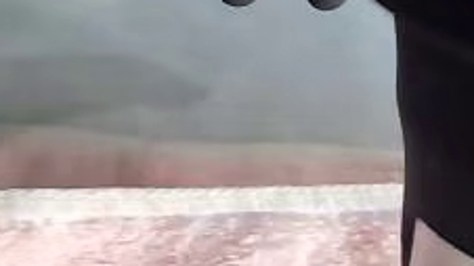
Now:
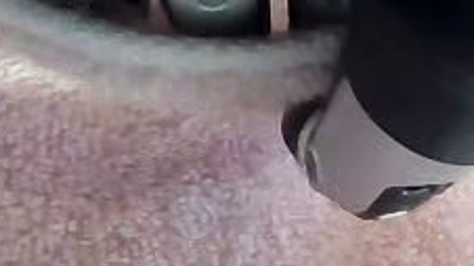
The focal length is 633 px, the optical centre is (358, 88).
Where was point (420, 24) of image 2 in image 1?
on the gripper
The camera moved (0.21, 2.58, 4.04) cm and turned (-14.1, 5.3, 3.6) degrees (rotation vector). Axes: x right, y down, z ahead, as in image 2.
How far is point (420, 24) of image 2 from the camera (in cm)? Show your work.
In image 1: it moves with the camera, so can't triangulate
Estimated depth ≈ 7.3 cm
